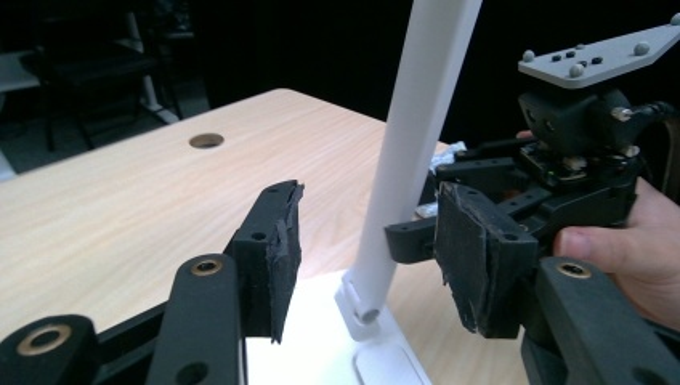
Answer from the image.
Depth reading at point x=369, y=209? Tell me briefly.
The depth is 216 millimeters.

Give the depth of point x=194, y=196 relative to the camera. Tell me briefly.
Point x=194, y=196 sits about 404 millimeters away.

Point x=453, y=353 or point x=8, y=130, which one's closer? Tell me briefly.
Point x=453, y=353 is nearer the lens.

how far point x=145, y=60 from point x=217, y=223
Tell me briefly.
They're about 1363 millimeters apart.

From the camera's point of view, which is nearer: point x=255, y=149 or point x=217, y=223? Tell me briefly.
Looks like point x=217, y=223.

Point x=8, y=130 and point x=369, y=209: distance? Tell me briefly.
It comes to 2116 millimeters.

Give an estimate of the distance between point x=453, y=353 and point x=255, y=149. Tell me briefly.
Straight line: 364 millimeters.

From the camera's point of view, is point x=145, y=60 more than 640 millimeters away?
Yes

